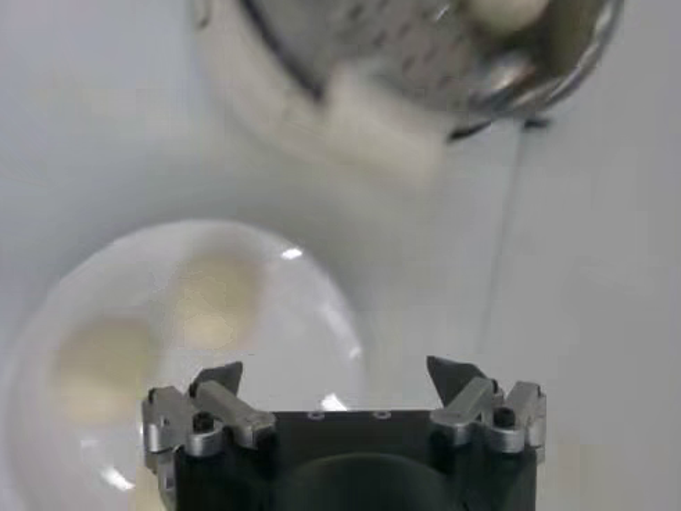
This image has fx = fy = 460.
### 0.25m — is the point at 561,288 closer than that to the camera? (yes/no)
No

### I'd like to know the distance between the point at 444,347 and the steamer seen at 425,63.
0.313m

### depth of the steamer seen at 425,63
0.342m

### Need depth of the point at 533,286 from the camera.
0.581m

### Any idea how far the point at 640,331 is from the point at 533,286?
0.216m

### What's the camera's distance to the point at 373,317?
0.485m

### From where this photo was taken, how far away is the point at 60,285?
0.355m

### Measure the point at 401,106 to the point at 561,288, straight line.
0.432m

